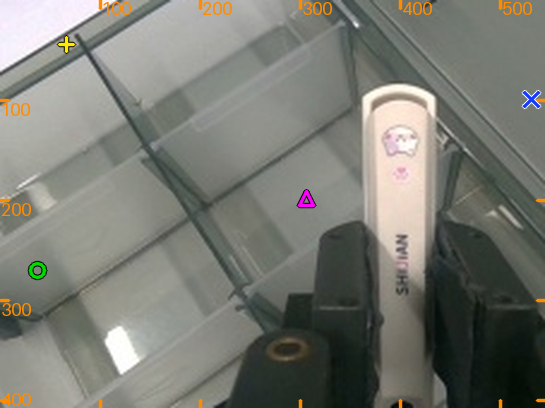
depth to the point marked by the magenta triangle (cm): 17.4
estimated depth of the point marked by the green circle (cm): 15.7
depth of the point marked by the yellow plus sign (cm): 16.4
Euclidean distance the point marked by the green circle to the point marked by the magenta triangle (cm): 8.1
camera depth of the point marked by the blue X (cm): 16.5
